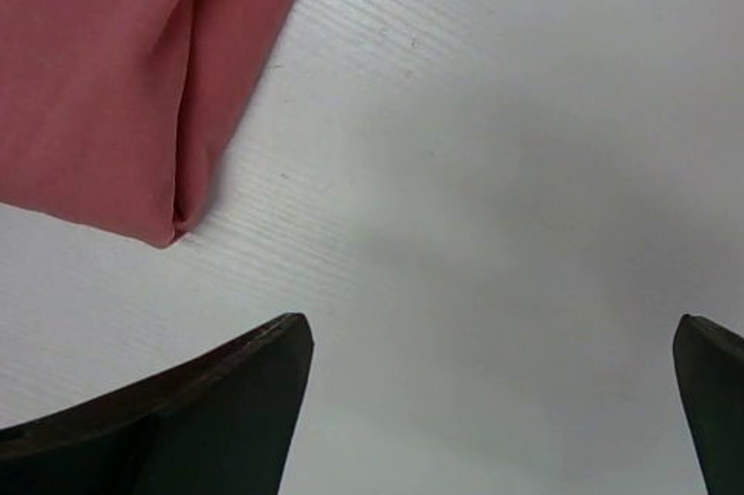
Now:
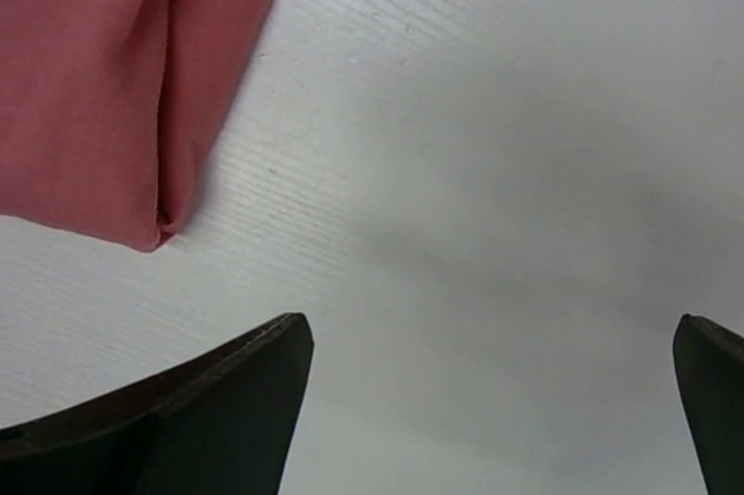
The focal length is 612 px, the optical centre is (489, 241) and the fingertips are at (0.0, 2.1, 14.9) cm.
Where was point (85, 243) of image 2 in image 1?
[104, 239]
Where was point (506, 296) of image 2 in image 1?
[505, 298]
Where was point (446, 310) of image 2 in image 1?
[447, 312]
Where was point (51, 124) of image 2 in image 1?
[80, 124]
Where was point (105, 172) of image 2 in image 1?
[128, 170]
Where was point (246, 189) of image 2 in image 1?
[258, 192]
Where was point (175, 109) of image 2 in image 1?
[194, 113]
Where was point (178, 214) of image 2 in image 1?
[191, 212]
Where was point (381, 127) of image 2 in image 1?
[387, 135]
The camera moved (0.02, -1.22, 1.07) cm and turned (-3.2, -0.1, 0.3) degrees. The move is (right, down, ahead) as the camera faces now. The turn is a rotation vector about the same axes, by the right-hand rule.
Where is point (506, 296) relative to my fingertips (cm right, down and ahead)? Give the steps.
Match in image 1: (505, 298)
Lens distortion: small
Without the rotation = (505, 298) rotated by (3.2, 0.1, -0.3) degrees = (506, 264)
Shift in y = 264 − 296 = -32 px
Pixels from centre = 264 − 241 = 23 px
Depth = (focal length × move down − pixels from centre × move ahead) ÷ shift = (612 × (-1.22) − 23 × 1.07) ÷ (-32) = (-746.64 − 24.61) ÷ (-32) = -771.25 ÷ (-32) = 24.1 cm
Right of the camera = (x − centre x) × depth ÷ focal length = (506 − 489) × 24.1 ÷ 612 = 0.7 cm
Down from the camera = (y − centre y) × depth ÷ focal length = (296 − 241) × 24.1 ÷ 612 = 2.2 cm
From the fingertips = (right, down, depth) − fingertips = (0.7, 2.2, 24.1) − (0.0, 2.1, 14.9) = (0.7, 0.1, 9.2) cm
Between the fingers? no
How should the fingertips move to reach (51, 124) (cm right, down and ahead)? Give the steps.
Match in image 1: (80, 124)
Lens distortion: small
Without the rotation = (80, 124) rotated by (3.2, 0.1, -0.3) degrees = (76, 90)
Shift in y = 90 − 124 = -34 px
Pixels from centre = 90 − 241 = -151 px
Depth = (focal length × move down − pixels from centre × move ahead) ÷ shift = (612 × (-1.22) − (-151) × 1.07) ÷ (-34) = (-746.64 − (-161.57)) ÷ (-34) = -585.07 ÷ (-34) = 17.2 cm
Right of the camera ≈ -12.5 cm
Down from the camera ≈ -3.4 cm
From the fingertips = (right, down, depth) − fingertips = (-12.5, -3.4, 17.2) − (0.0, 2.1, 14.9) = (-12.5, -5.5, 2.3) cm
Between the fingers? no
